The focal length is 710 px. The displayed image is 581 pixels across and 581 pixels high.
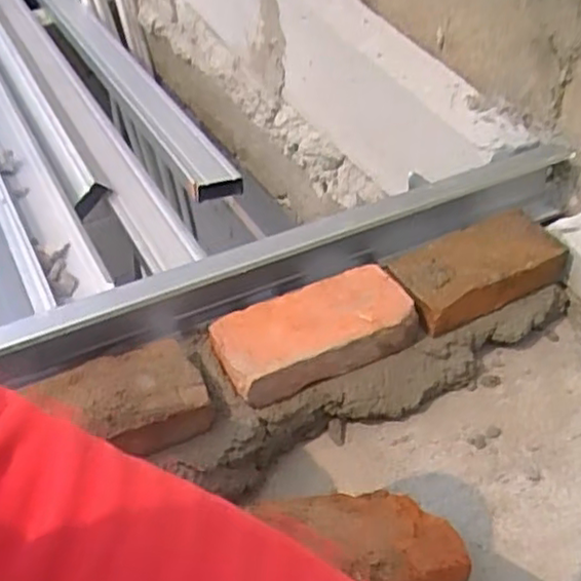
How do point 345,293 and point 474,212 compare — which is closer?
point 345,293

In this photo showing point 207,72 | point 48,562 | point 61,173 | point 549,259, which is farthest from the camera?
point 207,72

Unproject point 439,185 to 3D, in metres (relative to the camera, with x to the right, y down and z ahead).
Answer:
(0.160, -0.112, 0.765)

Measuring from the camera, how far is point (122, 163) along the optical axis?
1.171 metres

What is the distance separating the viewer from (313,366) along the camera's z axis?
62.0 cm

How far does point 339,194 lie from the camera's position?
44.67 inches

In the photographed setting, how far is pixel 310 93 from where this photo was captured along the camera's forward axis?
3.746 feet

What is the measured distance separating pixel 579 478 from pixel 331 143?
69.8 centimetres

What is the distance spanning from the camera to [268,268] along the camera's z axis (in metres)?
0.688

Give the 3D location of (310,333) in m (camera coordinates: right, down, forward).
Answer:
(0.018, 0.038, 0.640)

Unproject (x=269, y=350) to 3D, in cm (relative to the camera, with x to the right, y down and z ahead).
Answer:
(-1.8, 5.3, 62.5)

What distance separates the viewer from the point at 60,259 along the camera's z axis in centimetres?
95.1

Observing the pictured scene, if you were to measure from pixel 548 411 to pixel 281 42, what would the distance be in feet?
2.510

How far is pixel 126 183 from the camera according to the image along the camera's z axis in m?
1.096

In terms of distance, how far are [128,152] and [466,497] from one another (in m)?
0.850

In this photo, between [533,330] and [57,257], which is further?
[57,257]

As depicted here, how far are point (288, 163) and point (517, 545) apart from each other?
80.1 cm

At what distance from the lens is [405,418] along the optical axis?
0.658m

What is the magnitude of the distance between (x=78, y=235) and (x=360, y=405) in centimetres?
52.1

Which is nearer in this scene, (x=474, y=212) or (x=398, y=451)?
(x=398, y=451)

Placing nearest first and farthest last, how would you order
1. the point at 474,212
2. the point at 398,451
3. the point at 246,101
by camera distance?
the point at 398,451, the point at 474,212, the point at 246,101

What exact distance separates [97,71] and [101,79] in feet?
0.121

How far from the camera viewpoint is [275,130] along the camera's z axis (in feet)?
4.016
